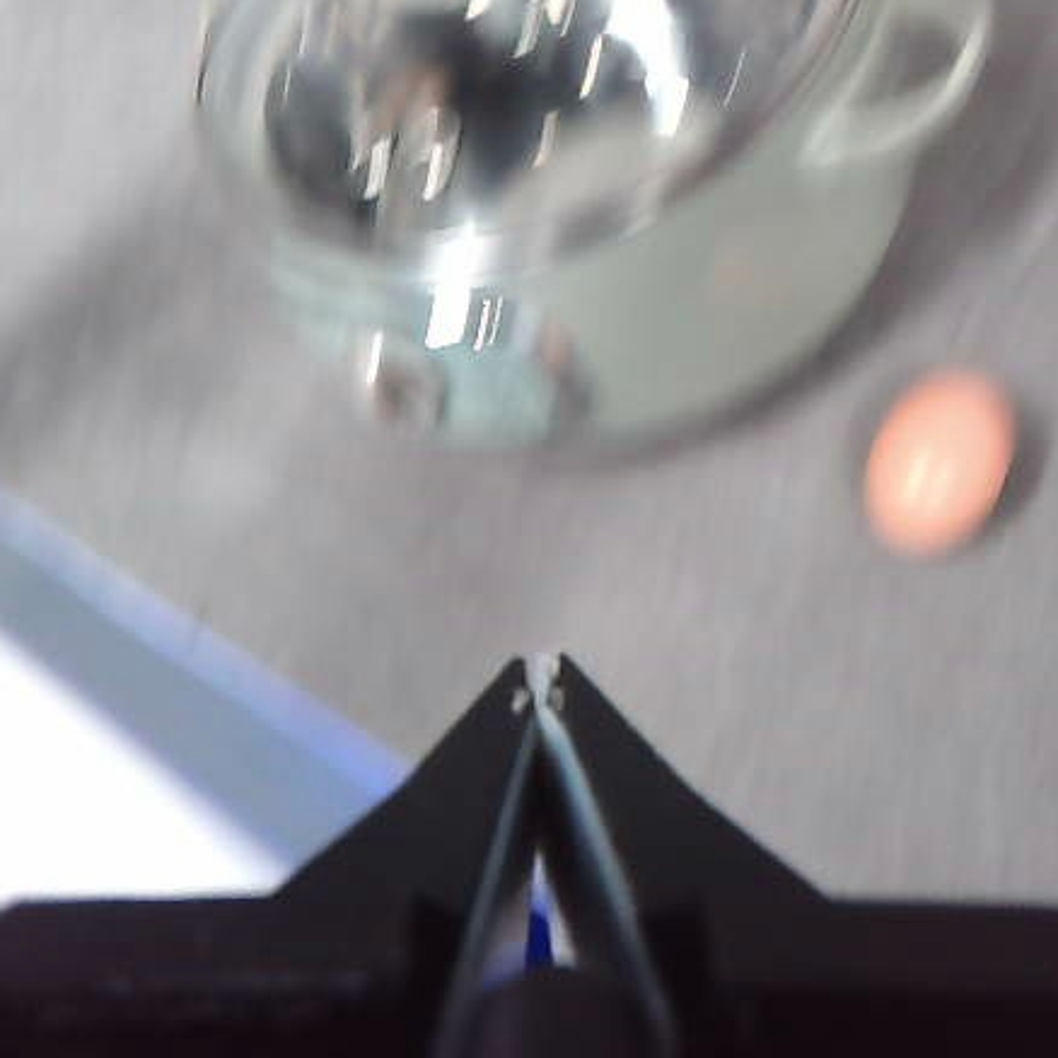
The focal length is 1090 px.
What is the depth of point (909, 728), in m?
0.351
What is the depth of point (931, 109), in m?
0.309
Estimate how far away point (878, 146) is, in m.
0.314
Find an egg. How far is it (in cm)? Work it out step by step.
Pixel: (940, 460)
Opposite edges: (872, 440), (1005, 484)
Span in pixels = √((1005 − 872)² + (484 − 440)²) = 140 px
Actual span ≈ 4.4 cm
Depth = focal length × actual span ÷ span in pixels = 1090 × 4.4 ÷ 140 = 34.3 cm
